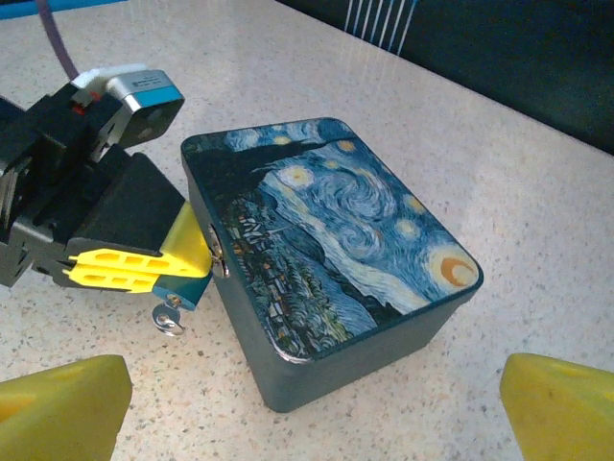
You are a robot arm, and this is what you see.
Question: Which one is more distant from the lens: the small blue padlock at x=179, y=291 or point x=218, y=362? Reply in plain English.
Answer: It would be point x=218, y=362.

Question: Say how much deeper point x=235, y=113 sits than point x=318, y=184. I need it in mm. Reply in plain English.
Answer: Point x=235, y=113 sits 180 mm further back.

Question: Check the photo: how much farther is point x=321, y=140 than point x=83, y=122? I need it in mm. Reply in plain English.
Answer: By about 118 mm.

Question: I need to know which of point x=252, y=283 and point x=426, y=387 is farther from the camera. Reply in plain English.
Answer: Farther: point x=426, y=387

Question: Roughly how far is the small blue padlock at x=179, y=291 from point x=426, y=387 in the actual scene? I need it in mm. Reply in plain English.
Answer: About 164 mm apart.

